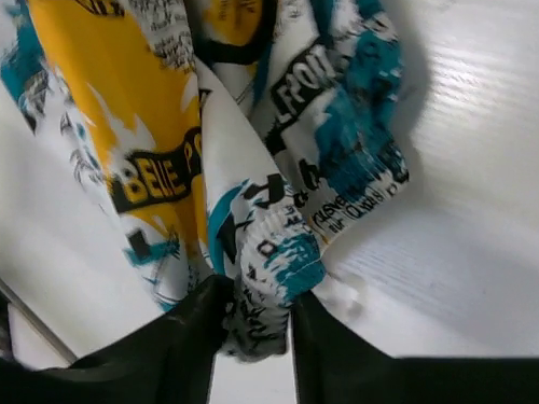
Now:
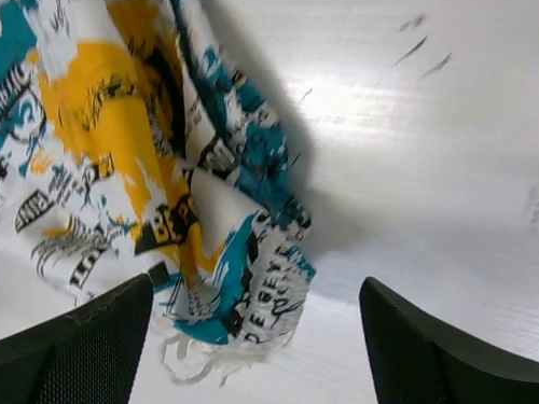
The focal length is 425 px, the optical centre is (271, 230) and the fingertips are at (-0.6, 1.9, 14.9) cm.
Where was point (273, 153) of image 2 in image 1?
[383, 75]
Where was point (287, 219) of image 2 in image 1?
[380, 166]
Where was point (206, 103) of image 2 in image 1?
out of view
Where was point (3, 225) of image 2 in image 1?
[51, 124]
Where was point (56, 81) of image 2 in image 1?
out of view
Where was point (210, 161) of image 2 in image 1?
[299, 73]
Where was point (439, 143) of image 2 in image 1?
out of view
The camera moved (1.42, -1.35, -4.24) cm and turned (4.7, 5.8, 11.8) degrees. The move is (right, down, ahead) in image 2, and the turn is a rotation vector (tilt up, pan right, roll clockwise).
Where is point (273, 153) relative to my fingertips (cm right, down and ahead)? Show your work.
Match in image 1: (383, 75)
Lens distortion: small
With the camera's turn undone = (383, 75) rotated by (-4.7, -5.8, -11.8) degrees = (307, 101)
Disparity in y = 101 − 153 = -52 px
Pixels from centre = 101 − 230 = -129 px
Depth = (focal length × move down − pixels from centre × move ahead) ÷ disparity = (425 × (-1.35) − (-129) × (-4.24)) ÷ (-52) = (-573.75 − 546.96) ÷ (-52) = -1120.71 ÷ (-52) = 21.6 cm
Right of the camera = (x − centre x) × depth ÷ focal length = (273 − 271) × 21.6 ÷ 425 = 0.1 cm
Down from the camera = (y − centre y) × depth ÷ focal length = (153 − 230) × 21.6 ÷ 425 = -3.9 cm
From the fingertips = (right, down, depth) − fingertips = (0.1, -3.9, 21.6) − (-0.6, 1.9, 14.9) = (0.7, -5.8, 6.7) cm
Is that point where the fingertips would close? no
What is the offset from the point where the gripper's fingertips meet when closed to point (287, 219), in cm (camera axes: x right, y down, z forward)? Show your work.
Match in image 1: (380, 166)
Lens distortion: small
With the camera's turn undone = (380, 166) rotated by (-4.7, -5.8, -11.8) degrees = (323, 186)
Disparity in x = 323 − 287 = 36 px
Pixels from centre = 323 − 271 = 52 px
Depth = (focal length × move right − pixels from centre × move ahead) ÷ disparity = (425 × 1.42 − 52 × (-4.24)) ÷ 36 = (603.5 − (-220.48)) ÷ 36 = 823.98 ÷ 36 = 22.9 cm
Right of the camera = (x − centre x) × depth ÷ focal length = (287 − 271) × 22.9 ÷ 425 = 0.9 cm
Down from the camera = (y − centre y) × depth ÷ focal length = (219 − 230) × 22.9 ÷ 425 = -0.6 cm
From the fingertips = (right, down, depth) − fingertips = (0.9, -0.6, 22.9) − (-0.6, 1.9, 14.9) = (1.5, -2.5, 8.0) cm
Is that point where the fingertips would close? no
